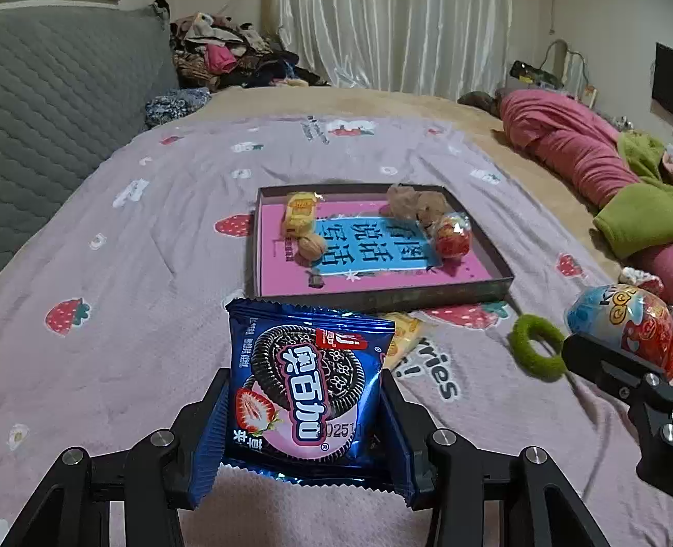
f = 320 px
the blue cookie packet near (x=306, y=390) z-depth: 10 centimetres
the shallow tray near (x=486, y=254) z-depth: 41 centimetres
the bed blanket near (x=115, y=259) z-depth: 35 centimetres
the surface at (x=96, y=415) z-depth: 20 centimetres
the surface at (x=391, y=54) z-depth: 216 centimetres
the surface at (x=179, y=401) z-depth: 23 centimetres
